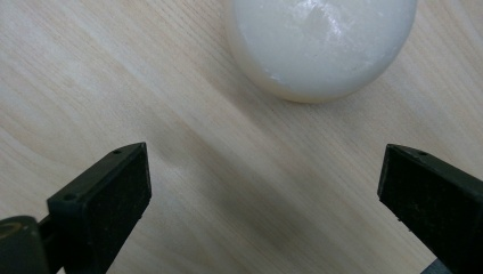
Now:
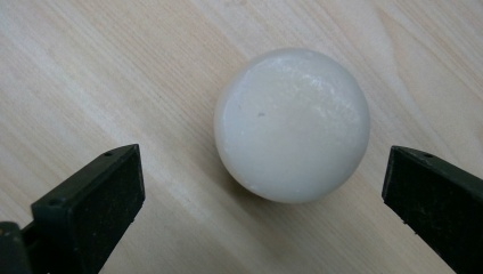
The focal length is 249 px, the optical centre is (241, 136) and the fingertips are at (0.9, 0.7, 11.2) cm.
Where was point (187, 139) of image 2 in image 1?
[191, 47]
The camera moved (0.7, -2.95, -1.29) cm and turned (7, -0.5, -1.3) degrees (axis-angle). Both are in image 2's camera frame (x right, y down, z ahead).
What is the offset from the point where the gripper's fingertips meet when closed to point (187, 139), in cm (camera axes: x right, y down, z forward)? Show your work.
Same point in image 1: (191, 47)
Lens distortion: small
With the camera's turn undone = (191, 47) rotated by (-7, 0.5, 1.3) degrees = (197, 79)
Shift in y = 79 - 139 = -60 px
Pixels from centre = 79 - 136 = -57 px
Depth = (focal length * move down - pixels from centre * move ahead) / shift = (249 * (-2.95) - (-57) * (-1.29)) / (-60) = (-734.55 - 73.53) / (-60) = -808.08 / (-60) = 13.5 cm
Right of the camera = (x - centre x) * depth / focal length = (187 - 241) * 13.5 / 249 = -2.9 cm
Down from the camera = (y - centre y) * depth / focal length = (139 - 136) * 13.5 / 249 = 0.2 cm
From the fingertips = (right, down, depth) - fingertips = (-2.9, 0.2, 13.5) - (0.9, 0.7, 11.2) = (-3.8, -0.5, 2.3) cm
Would the fingertips close on that exact spot? no
